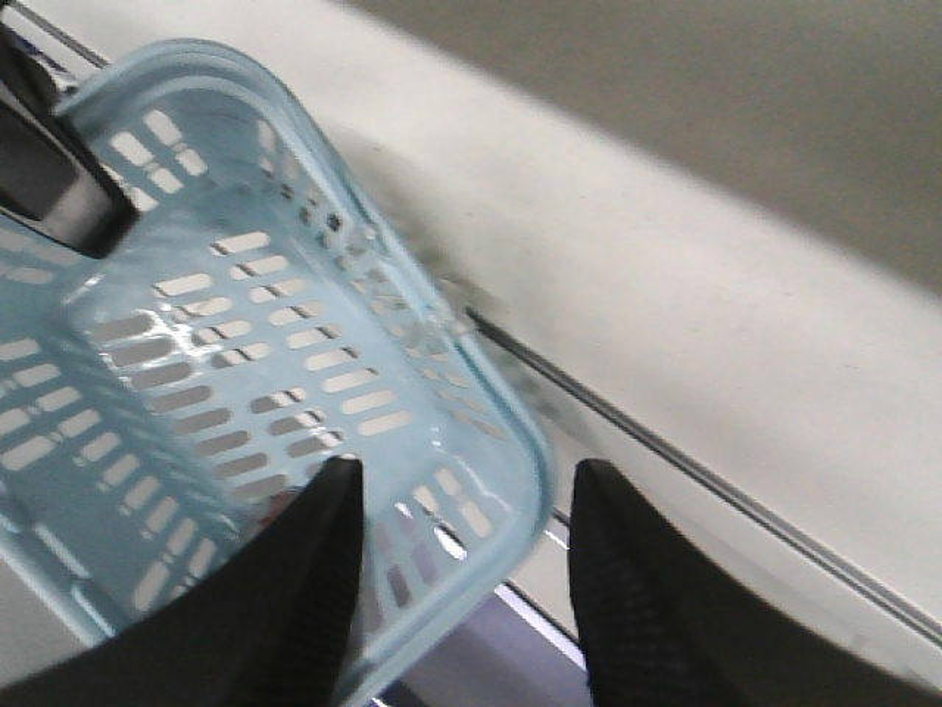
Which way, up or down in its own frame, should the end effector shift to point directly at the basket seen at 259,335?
down

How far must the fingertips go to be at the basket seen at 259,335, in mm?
340 mm

